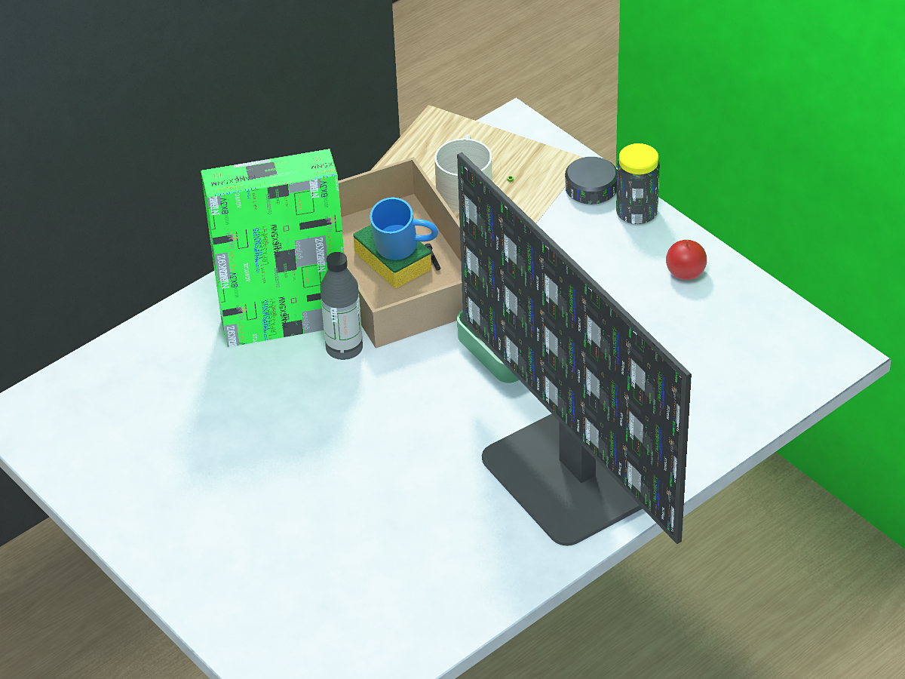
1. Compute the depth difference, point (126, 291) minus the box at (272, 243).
2 feet.
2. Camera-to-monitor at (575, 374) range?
11 feet.
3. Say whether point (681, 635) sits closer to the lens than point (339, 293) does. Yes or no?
No.
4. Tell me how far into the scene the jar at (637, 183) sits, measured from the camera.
12 feet.
